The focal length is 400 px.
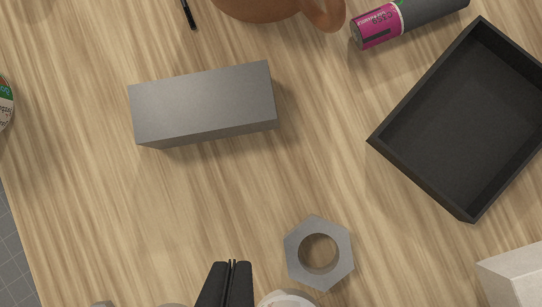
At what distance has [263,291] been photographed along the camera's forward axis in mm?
253

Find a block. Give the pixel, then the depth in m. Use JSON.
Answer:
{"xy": [204, 106], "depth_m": 0.223}

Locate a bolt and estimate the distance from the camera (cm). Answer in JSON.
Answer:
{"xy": [188, 15], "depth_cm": 26.4}

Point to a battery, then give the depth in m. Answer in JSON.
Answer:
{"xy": [399, 19], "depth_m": 0.239}

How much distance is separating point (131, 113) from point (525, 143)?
0.235 meters

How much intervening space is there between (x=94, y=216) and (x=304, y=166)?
0.142m

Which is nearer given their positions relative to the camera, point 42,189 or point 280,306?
point 280,306

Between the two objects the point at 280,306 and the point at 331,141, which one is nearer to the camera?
the point at 280,306

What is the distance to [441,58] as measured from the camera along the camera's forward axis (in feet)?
0.769

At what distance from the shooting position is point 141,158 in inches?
10.41

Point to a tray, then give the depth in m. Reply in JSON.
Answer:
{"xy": [468, 121], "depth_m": 0.249}

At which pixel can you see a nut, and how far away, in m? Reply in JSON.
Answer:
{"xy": [326, 272], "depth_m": 0.235}

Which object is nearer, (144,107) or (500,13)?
(144,107)

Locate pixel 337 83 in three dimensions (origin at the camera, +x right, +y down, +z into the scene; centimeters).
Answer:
(4.3, -4.5, 25.9)

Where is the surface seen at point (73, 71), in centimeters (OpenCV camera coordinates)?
(-13.4, -5.5, 27.2)

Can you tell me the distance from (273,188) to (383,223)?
72mm

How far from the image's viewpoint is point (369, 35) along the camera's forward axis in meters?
0.241

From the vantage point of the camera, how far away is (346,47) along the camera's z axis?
0.261 m

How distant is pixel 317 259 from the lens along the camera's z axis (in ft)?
0.829

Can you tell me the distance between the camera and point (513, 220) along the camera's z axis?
24.7cm

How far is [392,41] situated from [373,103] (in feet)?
0.139

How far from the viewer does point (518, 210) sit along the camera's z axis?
247 mm
